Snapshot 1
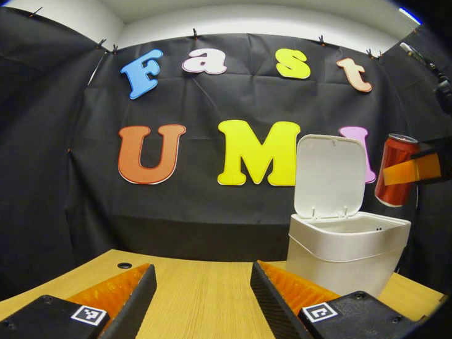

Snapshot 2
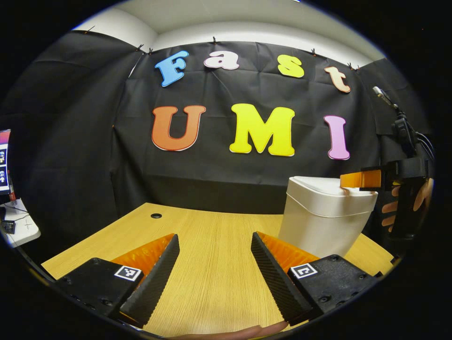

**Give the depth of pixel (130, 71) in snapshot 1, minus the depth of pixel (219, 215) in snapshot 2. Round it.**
13 cm

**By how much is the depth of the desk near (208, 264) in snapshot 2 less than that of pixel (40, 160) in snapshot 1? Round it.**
19 cm

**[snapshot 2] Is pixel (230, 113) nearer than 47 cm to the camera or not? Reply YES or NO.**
NO

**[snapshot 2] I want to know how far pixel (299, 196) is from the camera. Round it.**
29 cm

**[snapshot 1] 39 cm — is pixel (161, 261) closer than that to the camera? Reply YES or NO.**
NO

